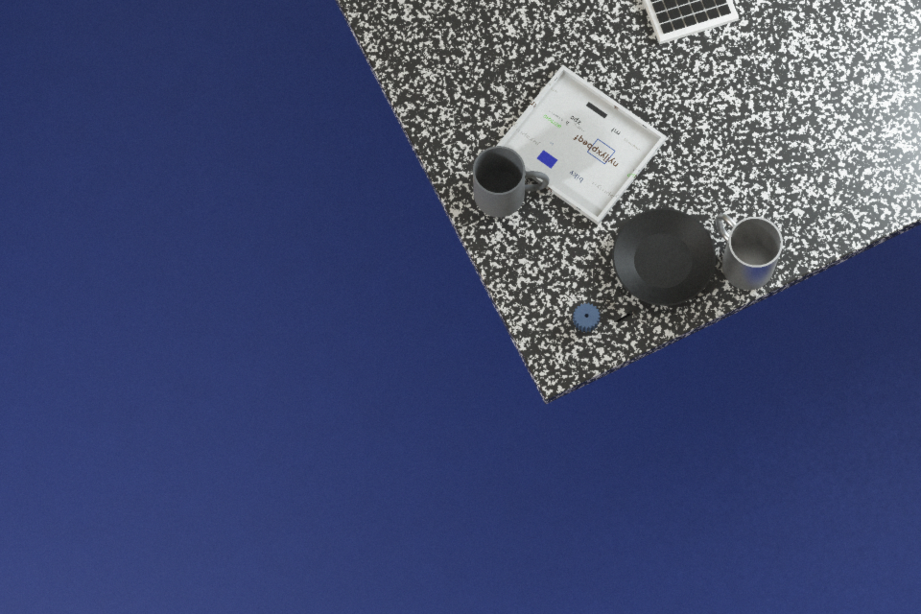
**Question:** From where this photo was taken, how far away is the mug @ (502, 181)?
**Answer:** 3.21 metres

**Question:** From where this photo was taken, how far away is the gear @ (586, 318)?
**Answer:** 3.12 metres

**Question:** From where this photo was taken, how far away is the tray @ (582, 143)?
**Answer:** 3.23 metres

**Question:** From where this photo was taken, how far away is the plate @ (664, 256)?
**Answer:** 3.17 metres

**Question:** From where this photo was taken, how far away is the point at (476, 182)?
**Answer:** 3.11 metres

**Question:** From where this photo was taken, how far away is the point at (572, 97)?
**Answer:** 3.25 metres

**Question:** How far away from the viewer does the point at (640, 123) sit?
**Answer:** 3.23 metres

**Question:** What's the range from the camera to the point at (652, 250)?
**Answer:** 3.17 metres

